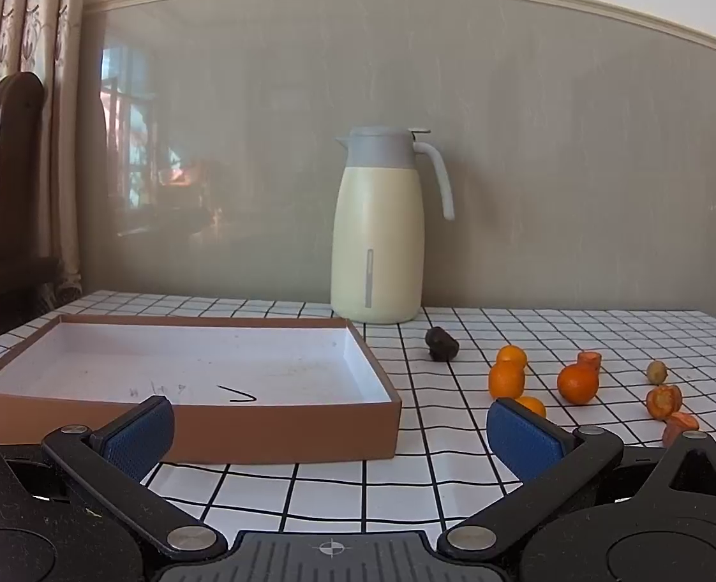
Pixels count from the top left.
Which one is deeper in the image, the surface at <11, 511> or the table located at <461, 490>?
Answer: The farther one is the table located at <461, 490>.
dist the surface at <223, 261> to the table located at <461, 490>?
Answer: About 24.3 inches.
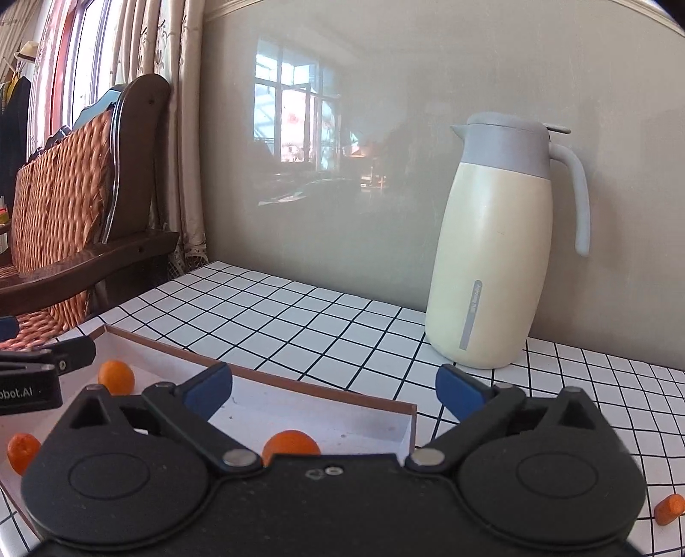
Which one is deeper in the image, the surface at <154, 407> or the grey lid located at <506, 146>?
Answer: The farther one is the grey lid located at <506, 146>.
dist the grey lid located at <506, 146> to the surface at <228, 109>?
Answer: About 20.2 inches.
